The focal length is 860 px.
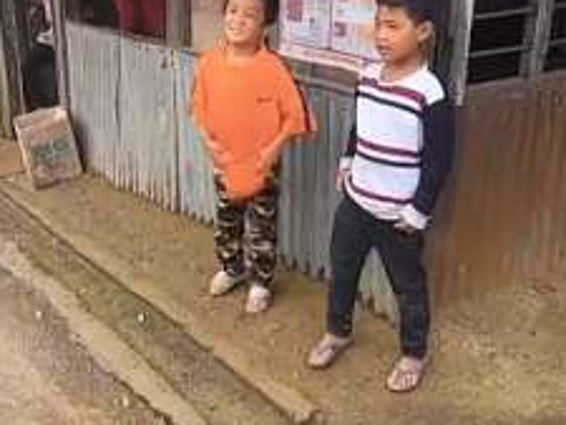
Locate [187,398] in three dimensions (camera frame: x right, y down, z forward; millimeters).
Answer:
(-431, 832, 3789)

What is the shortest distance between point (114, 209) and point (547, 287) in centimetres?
297

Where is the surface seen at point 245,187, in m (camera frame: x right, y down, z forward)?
(-0.20, -0.13, 4.31)

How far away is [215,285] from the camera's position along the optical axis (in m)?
4.73

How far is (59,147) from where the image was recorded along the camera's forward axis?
6.64 meters

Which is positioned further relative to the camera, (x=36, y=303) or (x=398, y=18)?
(x=36, y=303)

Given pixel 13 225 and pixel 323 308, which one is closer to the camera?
pixel 323 308

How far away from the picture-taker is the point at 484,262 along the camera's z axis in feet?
14.5

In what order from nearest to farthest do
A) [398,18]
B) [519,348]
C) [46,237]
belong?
1. [398,18]
2. [519,348]
3. [46,237]

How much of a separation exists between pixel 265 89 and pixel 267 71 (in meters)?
0.08

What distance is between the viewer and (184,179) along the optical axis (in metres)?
5.74

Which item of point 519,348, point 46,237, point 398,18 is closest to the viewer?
point 398,18

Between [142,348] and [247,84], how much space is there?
1.40 metres

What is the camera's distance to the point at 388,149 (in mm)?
3577

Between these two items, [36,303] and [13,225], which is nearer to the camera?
[36,303]

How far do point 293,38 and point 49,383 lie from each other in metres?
2.14

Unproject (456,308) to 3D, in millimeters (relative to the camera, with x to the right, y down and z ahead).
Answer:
(853, 478, 4362)

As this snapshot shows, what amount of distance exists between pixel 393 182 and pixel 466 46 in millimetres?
698

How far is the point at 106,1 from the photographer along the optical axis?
6.51m

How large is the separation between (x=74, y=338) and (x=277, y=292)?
113 cm

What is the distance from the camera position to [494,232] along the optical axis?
436 centimetres

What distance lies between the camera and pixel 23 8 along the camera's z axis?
302 inches

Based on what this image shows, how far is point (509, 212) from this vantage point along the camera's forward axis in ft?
14.3
